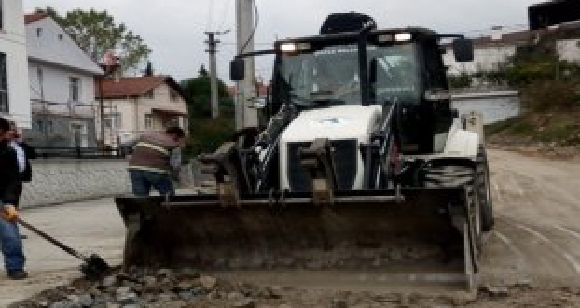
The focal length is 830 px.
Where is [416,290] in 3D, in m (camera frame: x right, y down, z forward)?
(1.09, 1.19, 7.29)

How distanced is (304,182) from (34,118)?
31410mm

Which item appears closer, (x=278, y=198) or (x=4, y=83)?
(x=278, y=198)

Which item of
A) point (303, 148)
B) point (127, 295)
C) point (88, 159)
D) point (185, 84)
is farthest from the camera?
point (185, 84)

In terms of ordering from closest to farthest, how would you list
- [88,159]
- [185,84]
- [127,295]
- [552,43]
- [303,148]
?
[127,295]
[303,148]
[88,159]
[552,43]
[185,84]

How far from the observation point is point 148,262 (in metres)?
8.13

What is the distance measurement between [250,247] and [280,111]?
7.16 feet

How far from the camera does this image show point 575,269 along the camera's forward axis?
8570mm

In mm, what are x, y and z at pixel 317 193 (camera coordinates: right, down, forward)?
(241, 351, 7421)

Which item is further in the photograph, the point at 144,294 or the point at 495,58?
the point at 495,58

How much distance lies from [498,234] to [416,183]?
301cm

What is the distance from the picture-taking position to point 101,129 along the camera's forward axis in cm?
4725

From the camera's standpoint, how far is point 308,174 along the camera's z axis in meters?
8.00

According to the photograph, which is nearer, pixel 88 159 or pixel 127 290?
pixel 127 290

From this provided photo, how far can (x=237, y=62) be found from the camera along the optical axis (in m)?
10.3

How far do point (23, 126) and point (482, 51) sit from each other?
37.7m

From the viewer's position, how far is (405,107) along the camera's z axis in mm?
9485

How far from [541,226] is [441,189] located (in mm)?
5181

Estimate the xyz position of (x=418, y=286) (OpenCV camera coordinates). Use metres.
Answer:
(1.12, 1.16, 7.35)

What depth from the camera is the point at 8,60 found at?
25714 millimetres

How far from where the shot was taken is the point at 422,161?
905cm

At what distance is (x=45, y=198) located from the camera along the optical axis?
21.3m

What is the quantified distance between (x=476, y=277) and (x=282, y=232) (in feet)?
5.82
